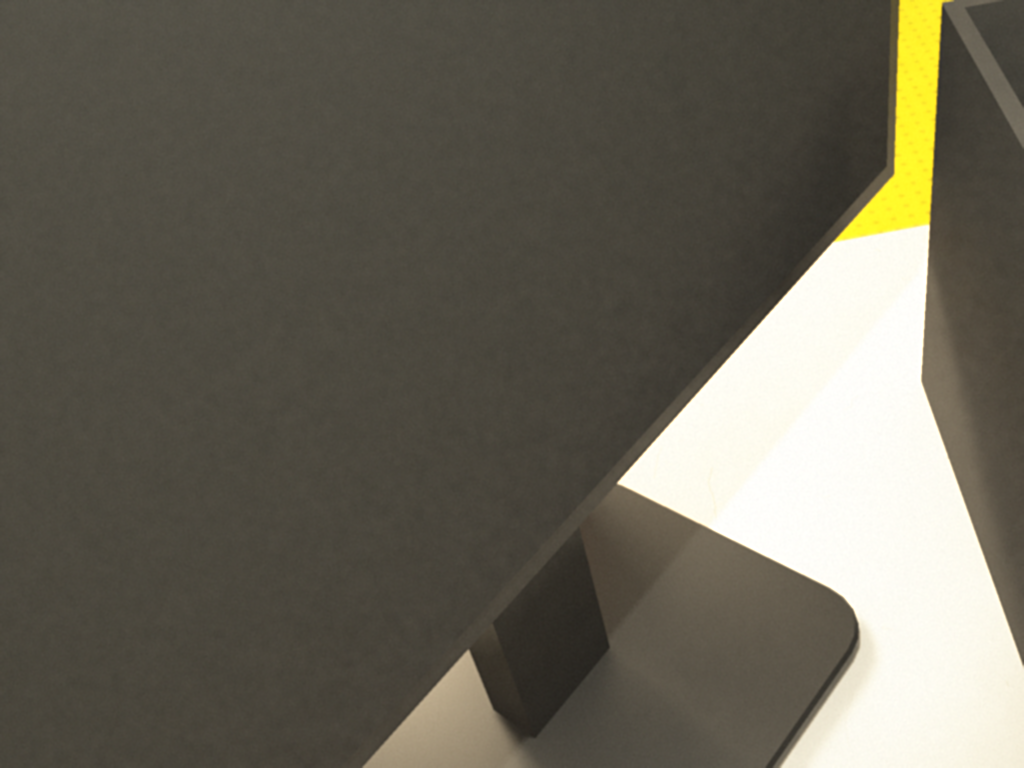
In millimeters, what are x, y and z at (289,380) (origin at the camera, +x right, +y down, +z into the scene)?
(-59, -1, 315)

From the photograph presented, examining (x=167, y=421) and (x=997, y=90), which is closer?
(x=167, y=421)

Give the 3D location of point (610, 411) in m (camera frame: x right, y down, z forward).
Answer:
(0.037, 0.010, 0.449)

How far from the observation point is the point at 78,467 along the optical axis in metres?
0.274

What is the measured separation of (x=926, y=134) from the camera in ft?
6.168

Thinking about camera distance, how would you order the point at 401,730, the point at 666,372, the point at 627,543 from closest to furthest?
1. the point at 666,372
2. the point at 401,730
3. the point at 627,543

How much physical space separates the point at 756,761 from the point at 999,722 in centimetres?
10.3

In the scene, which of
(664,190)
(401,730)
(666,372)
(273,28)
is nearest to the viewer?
(273,28)

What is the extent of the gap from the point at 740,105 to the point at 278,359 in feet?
0.723

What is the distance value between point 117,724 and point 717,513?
13.98 inches

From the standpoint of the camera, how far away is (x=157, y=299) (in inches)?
10.78

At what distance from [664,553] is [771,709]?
3.80 inches

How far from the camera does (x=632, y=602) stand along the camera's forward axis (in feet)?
1.834

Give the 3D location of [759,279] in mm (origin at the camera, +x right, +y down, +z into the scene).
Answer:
(106, -45, 505)

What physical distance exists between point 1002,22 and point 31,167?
0.397 metres

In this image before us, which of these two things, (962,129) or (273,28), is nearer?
(273,28)

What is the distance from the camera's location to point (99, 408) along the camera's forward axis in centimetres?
27.2

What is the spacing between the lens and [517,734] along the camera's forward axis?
1.714ft

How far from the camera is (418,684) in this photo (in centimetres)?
41.5

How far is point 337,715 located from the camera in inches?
15.14

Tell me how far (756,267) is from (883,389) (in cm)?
17.5

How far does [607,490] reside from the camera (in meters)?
0.470
